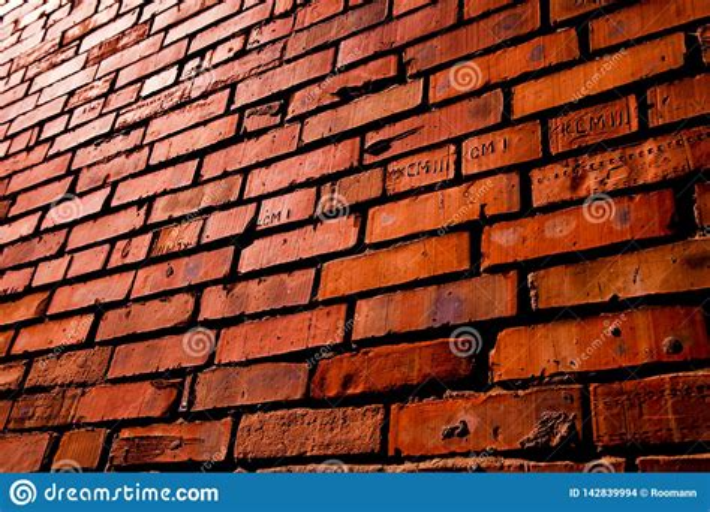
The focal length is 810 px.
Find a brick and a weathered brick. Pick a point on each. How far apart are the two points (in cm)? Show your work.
Brick: pixel (580, 228), depth: about 90.7 cm
Weathered brick: pixel (489, 422), depth: about 86.5 cm
Offset across the image: about 23.7 cm
Depth offset = 90.7 - 86.5 = 4.2 cm
Total distance = sqrt(offset across the image^2 + depth offset^2) = sqrt(23.7^2 + 4.2^2) = 24.1 cm
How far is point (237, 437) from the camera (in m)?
1.001
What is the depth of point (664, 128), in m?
0.913
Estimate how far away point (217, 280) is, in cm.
114.3
